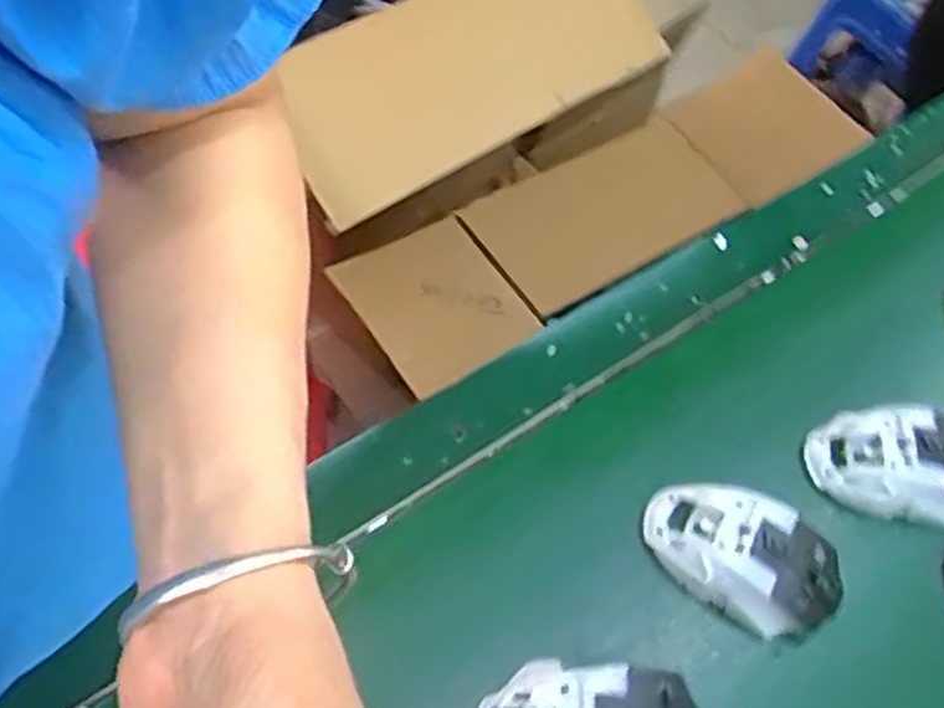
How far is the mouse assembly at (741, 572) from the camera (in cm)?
49.3
